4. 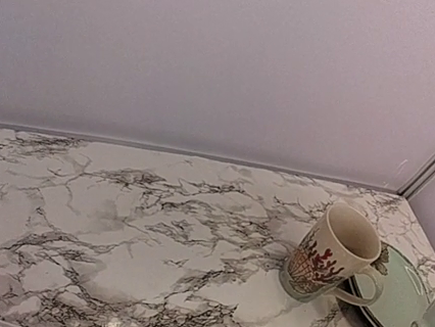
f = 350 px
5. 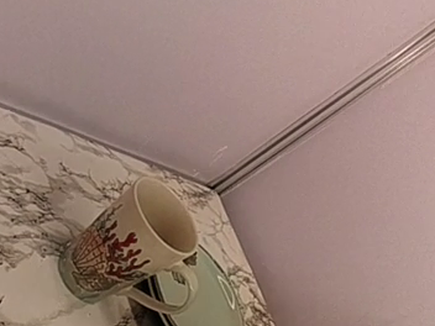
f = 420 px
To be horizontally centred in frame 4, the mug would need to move left.
